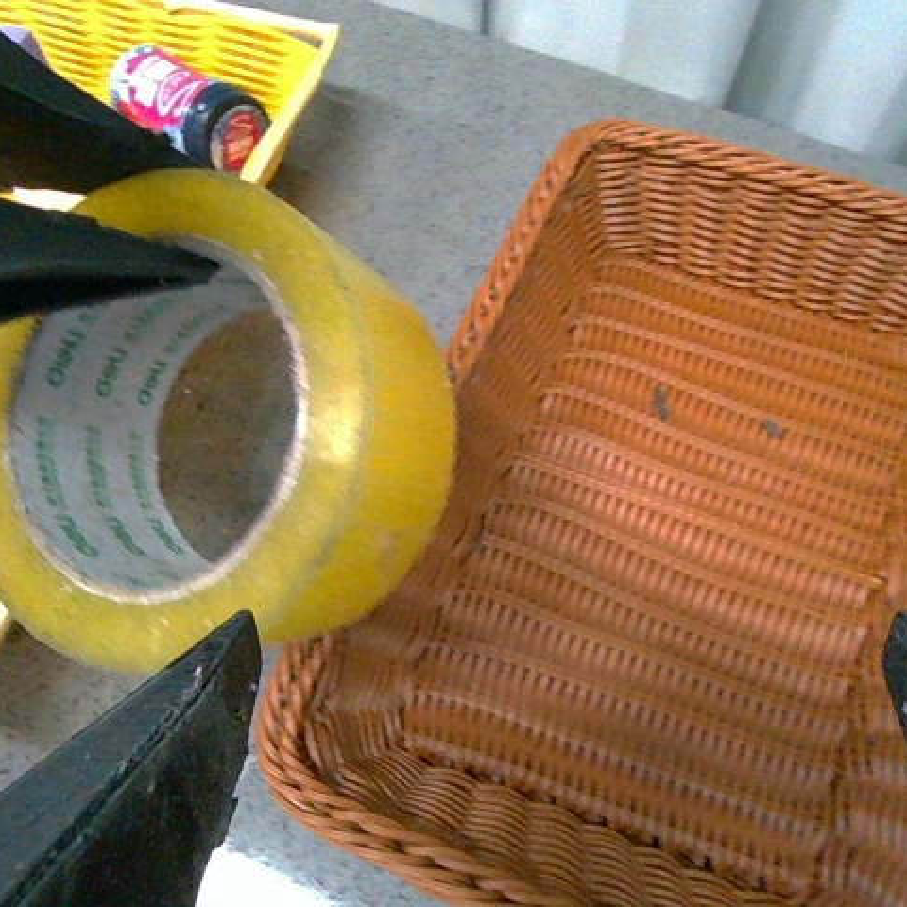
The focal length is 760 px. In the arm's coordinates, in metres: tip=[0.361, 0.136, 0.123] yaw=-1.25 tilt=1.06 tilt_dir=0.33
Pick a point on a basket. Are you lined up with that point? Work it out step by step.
Basket: at (720, 531)
Where the gripper would land, going straight down: (519, 804)
Offset right in the picture ≈ 0.090 m
Offset up in the picture ≈ 0.113 m
Picture right, in the arm's axes = (cos(yaw), sin(yaw)) = (cos(-1.25), sin(-1.25)) = (0.315, -0.949)
Picture up, in the arm's axes = (-sin(yaw), cos(yaw)) = (0.949, 0.315)
Move = offset right × picture right + offset up × picture up = 0.090 × (0.315, -0.949) + 0.113 × (0.949, 0.315) = (0.136, -0.050) m
Target = tip + move = (0.361, 0.136) + (0.136, -0.050) = (0.497, 0.086) m
Length of the move = √(0.136² + (-0.050)²) = 0.145 m
Lined up (within 0.02 m)? 0.145 ≥ 0.02, so no
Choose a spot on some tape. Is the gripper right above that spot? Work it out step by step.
Tape: at (212, 435)
Where the gripper would land, going straight down: (519, 804)
Offset right in the picture ≈ -0.151 m
Offset up in the picture ≈ 0.167 m
Picture right, in the arm's axes = (cos(yaw), sin(yaw)) = (cos(-1.25), sin(-1.25)) = (0.315, -0.949)
Picture up, in the arm's axes = (-sin(yaw), cos(yaw)) = (0.949, 0.315)
Move = offset right × picture right + offset up × picture up = -0.151 × (0.315, -0.949) + 0.167 × (0.949, 0.315) = (0.111, 0.196) m
Target = tip + move = (0.361, 0.136) + (0.111, 0.196) = (0.472, 0.332) m
Length of the move = √(0.111² + 0.196²) = 0.225 m
Lined up (within 0.02 m)? 0.225 ≥ 0.02, so no
